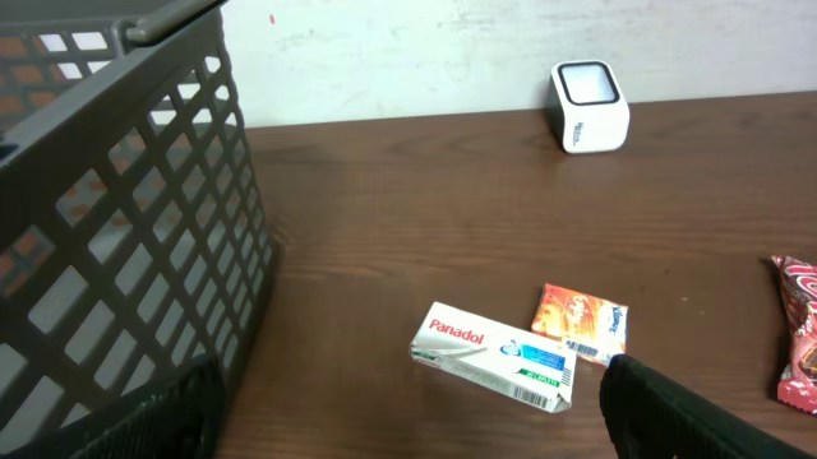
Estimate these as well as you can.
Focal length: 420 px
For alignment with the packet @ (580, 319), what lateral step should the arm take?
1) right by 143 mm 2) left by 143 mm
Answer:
1) right by 143 mm
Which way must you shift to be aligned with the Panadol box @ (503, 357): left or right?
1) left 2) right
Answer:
2) right
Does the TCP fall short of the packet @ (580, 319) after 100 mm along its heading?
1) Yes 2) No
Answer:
1) Yes
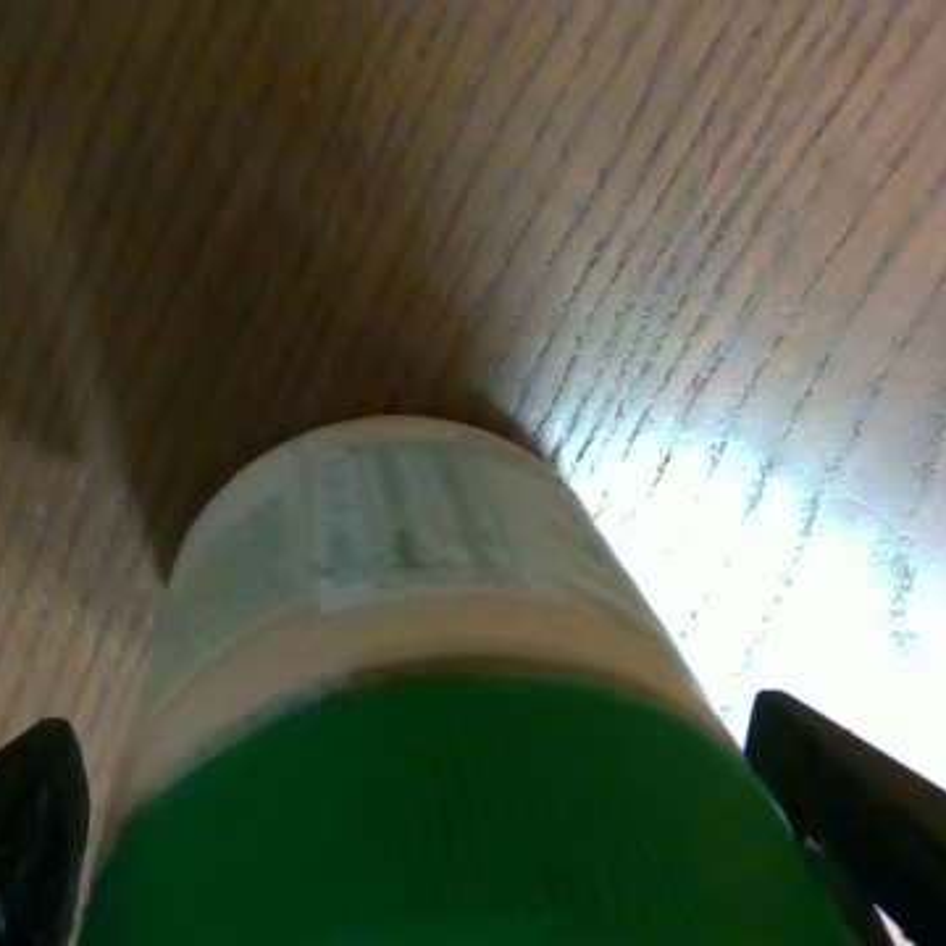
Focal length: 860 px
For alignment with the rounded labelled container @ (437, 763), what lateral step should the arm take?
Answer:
Right by 3 mm
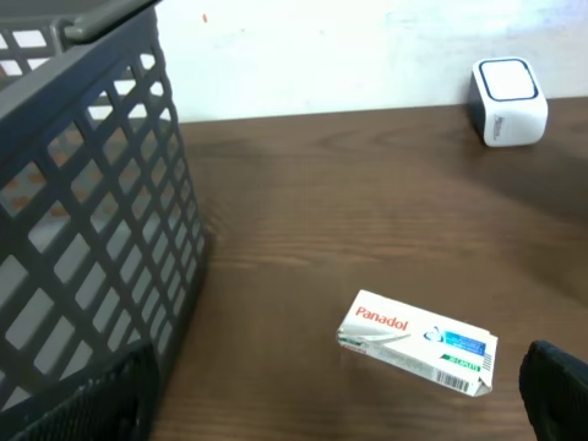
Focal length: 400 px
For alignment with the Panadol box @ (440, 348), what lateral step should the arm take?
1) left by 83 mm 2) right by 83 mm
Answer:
2) right by 83 mm
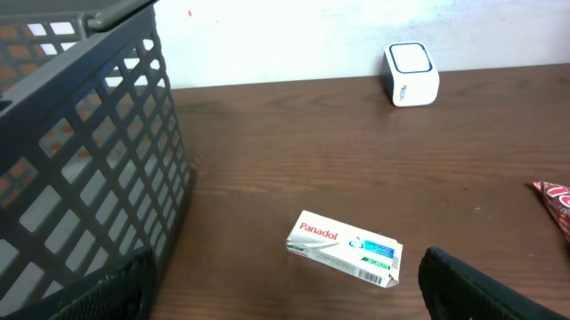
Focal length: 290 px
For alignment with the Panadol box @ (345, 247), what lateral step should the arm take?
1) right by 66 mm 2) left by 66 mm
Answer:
1) right by 66 mm
